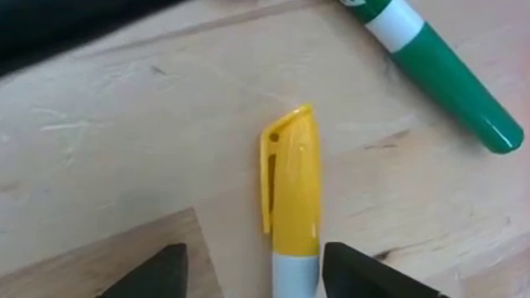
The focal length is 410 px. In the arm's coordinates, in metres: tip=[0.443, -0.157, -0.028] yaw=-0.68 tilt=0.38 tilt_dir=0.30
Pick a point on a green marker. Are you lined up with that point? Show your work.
Green marker: pixel (423, 55)
Spot straight below the gripper: (258, 264)
Offset right in the image: about 0.029 m
Offset up in the image: about 0.049 m
Image right, in the arm's axes = (cos(yaw), sin(yaw)) = (cos(-0.68), sin(-0.68)) = (0.778, -0.629)
Image up, in the arm's axes = (-sin(yaw), cos(yaw)) = (0.629, 0.778)
Move = offset right * image right + offset up * image up = 0.029 * (0.778, -0.629) + 0.049 * (0.629, 0.778) = (0.053, 0.020) m
Goal = tip + move = (0.443, -0.157) + (0.053, 0.020) = (0.496, -0.137) m
Length of the move = sqrt(0.053^2 + 0.020^2) = 0.057 m
Lined up (within 0.02 m)? 0.057 >= 0.02, so no
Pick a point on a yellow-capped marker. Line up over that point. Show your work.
Yellow-capped marker: pixel (289, 141)
Spot straight below the gripper: (258, 264)
Offset right in the image: about -0.002 m
Offset up in the image: about 0.029 m
Image right, in the arm's axes = (cos(yaw), sin(yaw)) = (cos(-0.68), sin(-0.68)) = (0.778, -0.629)
Image up, in the arm's axes = (-sin(yaw), cos(yaw)) = (0.629, 0.778)
Move = offset right * image right + offset up * image up = -0.002 * (0.778, -0.629) + 0.029 * (0.629, 0.778) = (0.017, 0.024) m
Goal = tip + move = (0.443, -0.157) + (0.017, 0.024) = (0.460, -0.133) m
Length of the move = sqrt(0.017^2 + 0.024^2) = 0.029 m
Lined up before moving (within 0.02 m)? 0.029 >= 0.02, so no
